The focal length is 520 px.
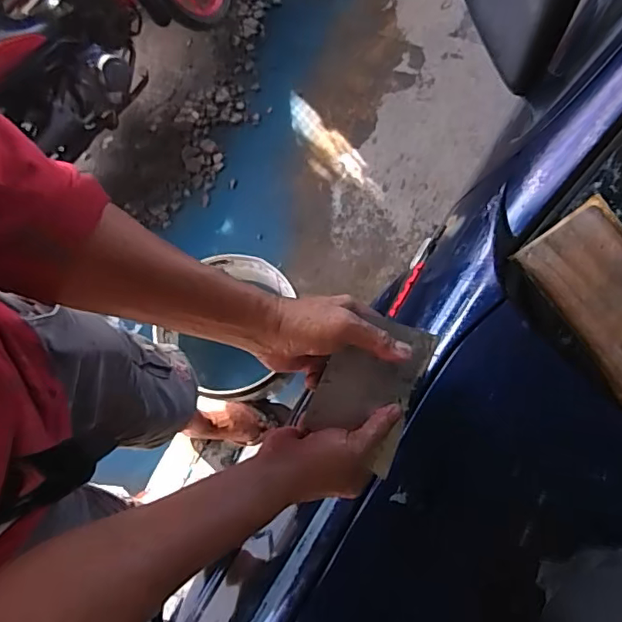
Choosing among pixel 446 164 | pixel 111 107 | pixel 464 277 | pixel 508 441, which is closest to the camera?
pixel 508 441

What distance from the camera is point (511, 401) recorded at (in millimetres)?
536

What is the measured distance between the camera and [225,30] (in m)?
2.416

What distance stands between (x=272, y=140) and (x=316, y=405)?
1.960 metres

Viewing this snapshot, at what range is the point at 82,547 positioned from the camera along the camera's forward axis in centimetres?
35.9

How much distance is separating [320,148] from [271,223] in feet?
1.266

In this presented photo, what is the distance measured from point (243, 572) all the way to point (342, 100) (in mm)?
1993

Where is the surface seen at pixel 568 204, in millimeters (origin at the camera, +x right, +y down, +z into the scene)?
(294, -121, 573)

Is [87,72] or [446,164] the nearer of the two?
[87,72]

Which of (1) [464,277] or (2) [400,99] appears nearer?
(1) [464,277]

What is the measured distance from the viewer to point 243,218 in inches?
86.53

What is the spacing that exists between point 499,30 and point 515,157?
15.4cm

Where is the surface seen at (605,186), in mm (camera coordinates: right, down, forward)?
(324, -137, 550)

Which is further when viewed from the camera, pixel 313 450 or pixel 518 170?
pixel 518 170

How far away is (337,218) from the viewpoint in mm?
2109

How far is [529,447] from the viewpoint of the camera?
0.518 m

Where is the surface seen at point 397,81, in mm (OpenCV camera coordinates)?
(391, -1016, 2297)

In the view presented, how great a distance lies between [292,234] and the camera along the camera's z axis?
84.82 inches

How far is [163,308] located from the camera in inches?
16.75

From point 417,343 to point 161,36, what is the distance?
2408 mm

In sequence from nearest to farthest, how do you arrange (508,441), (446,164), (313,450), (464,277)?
1. (313,450)
2. (508,441)
3. (464,277)
4. (446,164)

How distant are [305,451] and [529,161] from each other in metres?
0.430

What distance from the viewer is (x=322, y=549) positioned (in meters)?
0.566
